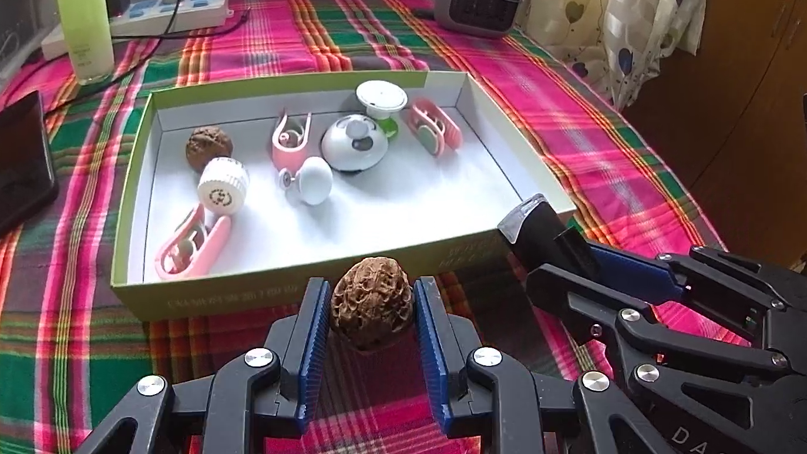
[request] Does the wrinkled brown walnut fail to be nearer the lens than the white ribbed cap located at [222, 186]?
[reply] No.
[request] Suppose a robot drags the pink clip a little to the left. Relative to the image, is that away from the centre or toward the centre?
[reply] Away from the centre.
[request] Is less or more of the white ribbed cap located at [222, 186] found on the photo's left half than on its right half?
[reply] More.
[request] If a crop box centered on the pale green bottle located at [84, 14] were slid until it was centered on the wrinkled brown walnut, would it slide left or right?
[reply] Right.
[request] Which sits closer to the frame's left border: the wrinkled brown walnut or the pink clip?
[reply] The pink clip.
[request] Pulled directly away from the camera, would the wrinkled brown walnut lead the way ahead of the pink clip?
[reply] No.
